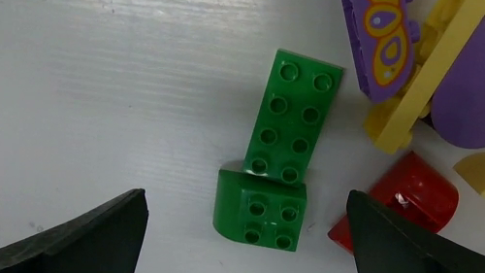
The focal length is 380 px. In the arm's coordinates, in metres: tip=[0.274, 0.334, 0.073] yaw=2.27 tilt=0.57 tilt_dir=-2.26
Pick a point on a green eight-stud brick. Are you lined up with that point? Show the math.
Green eight-stud brick: at (289, 120)
Spot straight below the gripper: (259, 162)
Offset right in the picture ≈ 0.014 m
Offset up in the picture ≈ 0.022 m
Picture right, in the arm's axes = (cos(yaw), sin(yaw)) = (cos(2.27), sin(2.27)) = (-0.644, 0.765)
Picture up, in the arm's axes = (-sin(yaw), cos(yaw)) = (-0.765, -0.644)
Move = offset right × picture right + offset up × picture up = 0.014 × (-0.644, 0.765) + 0.022 × (-0.765, -0.644) = (-0.026, -0.003) m
Goal = tip + move = (0.274, 0.334) + (-0.026, -0.003) = (0.248, 0.331) m
Distance to move = √((-0.026)² + (-0.003)²) = 0.026 m
Lined up (within 0.02 m)? 0.026 ≥ 0.02, so no
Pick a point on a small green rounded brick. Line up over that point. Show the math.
Small green rounded brick: at (260, 216)
Spot straight below the gripper: (259, 162)
Offset right in the picture ≈ 0.002 m
Offset up in the picture ≈ -0.025 m
Picture right, in the arm's axes = (cos(yaw), sin(yaw)) = (cos(2.27), sin(2.27)) = (-0.644, 0.765)
Picture up, in the arm's axes = (-sin(yaw), cos(yaw)) = (-0.765, -0.644)
Move = offset right × picture right + offset up × picture up = 0.002 × (-0.644, 0.765) + (-0.025) × (-0.765, -0.644) = (0.018, 0.018) m
Goal = tip + move = (0.274, 0.334) + (0.018, 0.018) = (0.292, 0.352) m
Distance to move = √(0.018² + 0.018²) = 0.025 m
Lined up already (within 0.02 m)? 0.025 ≥ 0.02, so no
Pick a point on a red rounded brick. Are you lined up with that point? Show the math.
Red rounded brick: at (407, 198)
Spot straight below the gripper: (259, 162)
Offset right in the picture ≈ 0.072 m
Offset up in the picture ≈ -0.012 m
Picture right, in the arm's axes = (cos(yaw), sin(yaw)) = (cos(2.27), sin(2.27)) = (-0.644, 0.765)
Picture up, in the arm's axes = (-sin(yaw), cos(yaw)) = (-0.765, -0.644)
Move = offset right × picture right + offset up × picture up = 0.072 × (-0.644, 0.765) + (-0.012) × (-0.765, -0.644) = (-0.037, 0.063) m
Goal = tip + move = (0.274, 0.334) + (-0.037, 0.063) = (0.237, 0.397) m
Distance to move = √((-0.037)² + 0.063²) = 0.073 m
Lined up (within 0.02 m)? 0.073 ≥ 0.02, so no
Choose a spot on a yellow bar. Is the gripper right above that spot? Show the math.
Yellow bar: at (451, 28)
Spot straight below the gripper: (259, 162)
Offset right in the picture ≈ 0.077 m
Offset up in the picture ≈ 0.065 m
Picture right, in the arm's axes = (cos(yaw), sin(yaw)) = (cos(2.27), sin(2.27)) = (-0.644, 0.765)
Picture up, in the arm's axes = (-sin(yaw), cos(yaw)) = (-0.765, -0.644)
Move = offset right × picture right + offset up × picture up = 0.077 × (-0.644, 0.765) + 0.065 × (-0.765, -0.644) = (-0.099, 0.017) m
Goal = tip + move = (0.274, 0.334) + (-0.099, 0.017) = (0.175, 0.351) m
Distance to move = √((-0.099)² + 0.017²) = 0.100 m
Lined up (within 0.02 m)? 0.100 ≥ 0.02, so no
